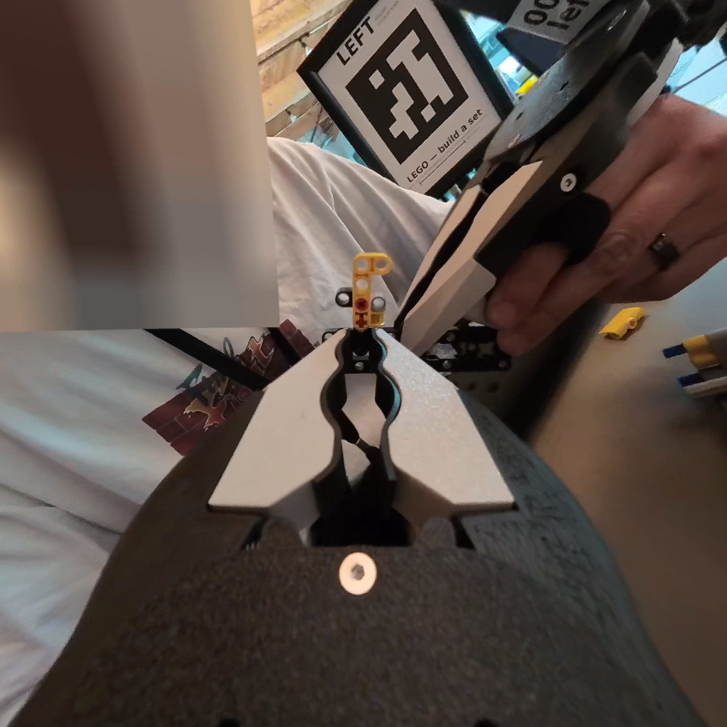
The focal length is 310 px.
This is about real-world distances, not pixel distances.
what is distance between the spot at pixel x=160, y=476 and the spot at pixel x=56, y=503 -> ~0.064 metres
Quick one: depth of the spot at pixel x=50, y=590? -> I'd estimate 0.212 metres.
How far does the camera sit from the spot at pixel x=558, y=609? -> It's about 0.045 metres away.
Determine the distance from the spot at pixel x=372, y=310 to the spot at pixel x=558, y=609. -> Looks like 0.116 metres.
